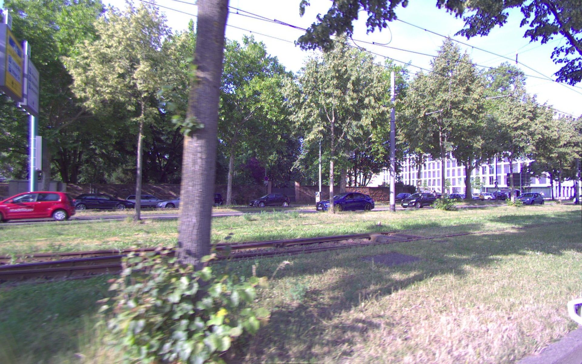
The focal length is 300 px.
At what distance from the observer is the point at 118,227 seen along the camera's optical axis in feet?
32.9

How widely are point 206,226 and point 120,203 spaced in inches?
666

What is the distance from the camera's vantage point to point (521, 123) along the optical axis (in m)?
26.9

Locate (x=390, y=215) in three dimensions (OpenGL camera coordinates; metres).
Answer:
(4.77, -1.49, -14.62)

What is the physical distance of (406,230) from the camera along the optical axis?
32.1ft

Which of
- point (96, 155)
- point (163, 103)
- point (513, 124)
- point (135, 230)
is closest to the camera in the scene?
point (163, 103)

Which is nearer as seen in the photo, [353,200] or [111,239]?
[111,239]

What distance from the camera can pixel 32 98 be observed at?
1523cm

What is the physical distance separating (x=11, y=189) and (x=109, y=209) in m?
15.7

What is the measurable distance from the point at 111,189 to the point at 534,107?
140ft

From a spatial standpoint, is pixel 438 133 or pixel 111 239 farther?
pixel 438 133

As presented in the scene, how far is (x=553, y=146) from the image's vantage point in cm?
3164

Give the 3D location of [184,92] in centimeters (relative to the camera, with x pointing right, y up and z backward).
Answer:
(-86, 70, -237)

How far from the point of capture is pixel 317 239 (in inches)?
342

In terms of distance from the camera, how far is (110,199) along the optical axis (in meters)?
22.9

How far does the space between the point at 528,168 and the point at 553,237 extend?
174ft

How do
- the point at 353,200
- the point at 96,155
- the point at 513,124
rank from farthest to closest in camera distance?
the point at 96,155, the point at 513,124, the point at 353,200

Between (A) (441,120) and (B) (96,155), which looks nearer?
(A) (441,120)

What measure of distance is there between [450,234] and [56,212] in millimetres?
17644

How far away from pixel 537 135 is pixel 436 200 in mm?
11762

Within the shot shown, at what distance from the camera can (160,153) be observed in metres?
37.7

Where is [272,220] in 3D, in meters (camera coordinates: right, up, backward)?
(-0.86, -1.49, -12.59)

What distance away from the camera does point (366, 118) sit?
51.6 feet
